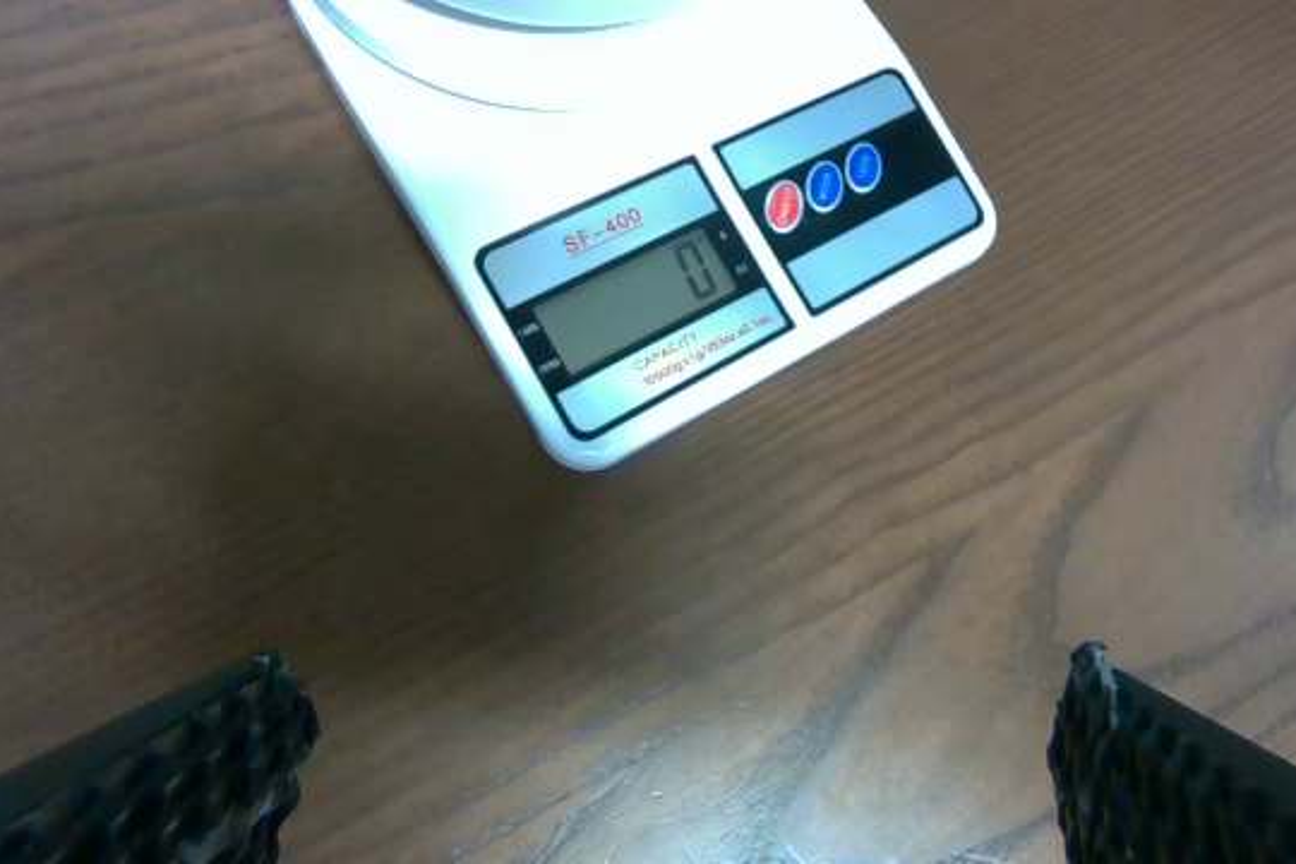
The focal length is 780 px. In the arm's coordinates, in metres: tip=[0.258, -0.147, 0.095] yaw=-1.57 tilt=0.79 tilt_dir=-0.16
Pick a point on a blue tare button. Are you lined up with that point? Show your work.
Blue tare button: pixel (865, 164)
Where the gripper would land if it went straight down: (613, 701)
Offset right in the image ≈ 0.064 m
Offset up in the image ≈ 0.147 m
Image right, in the arm's axes = (cos(yaw), sin(yaw)) = (cos(-1.57), sin(-1.57)) = (0.001, -1.000)
Image up, in the arm's axes = (-sin(yaw), cos(yaw)) = (1.000, 0.001)
Move = offset right × image right + offset up × image up = 0.064 × (0.001, -1.000) + 0.147 × (1.000, 0.001) = (0.147, -0.064) m
New position = tip + move = (0.258, -0.147) + (0.147, -0.064) = (0.405, -0.211) m
Distance to move = √(0.147² + (-0.064)²) = 0.160 m
Lined up (within 0.02 m)? 0.160 ≥ 0.02, so no
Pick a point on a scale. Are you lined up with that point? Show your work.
Scale: pixel (678, 169)
Where the gripper would land if it went straight down: (613, 701)
Offset right in the image ≈ 0.009 m
Offset up in the image ≈ 0.136 m
Image right, in the arm's axes = (cos(yaw), sin(yaw)) = (cos(-1.57), sin(-1.57)) = (0.001, -1.000)
Image up, in the arm's axes = (-sin(yaw), cos(yaw)) = (1.000, 0.001)
Move = offset right × image right + offset up × image up = 0.009 × (0.001, -1.000) + 0.136 × (1.000, 0.001) = (0.136, -0.009) m
New position = tip + move = (0.258, -0.147) + (0.136, -0.009) = (0.394, -0.156) m
Distance to move = √(0.136² + (-0.009)²) = 0.136 m
Lined up (within 0.02 m)? 0.136 ≥ 0.02, so no
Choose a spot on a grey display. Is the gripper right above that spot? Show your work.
Grey display: pixel (663, 286)
Where the gripper would land if it went straight down: (613, 701)
Offset right in the image ≈ 0.006 m
Offset up in the image ≈ 0.103 m
Image right, in the arm's axes = (cos(yaw), sin(yaw)) = (cos(-1.57), sin(-1.57)) = (0.001, -1.000)
Image up, in the arm's axes = (-sin(yaw), cos(yaw)) = (1.000, 0.001)
Move = offset right × image right + offset up × image up = 0.006 × (0.001, -1.000) + 0.103 × (1.000, 0.001) = (0.103, -0.006) m
New position = tip + move = (0.258, -0.147) + (0.103, -0.006) = (0.361, -0.153) m
Distance to move = √(0.103² + (-0.006)²) = 0.103 m
Lined up (within 0.02 m)? 0.103 ≥ 0.02, so no
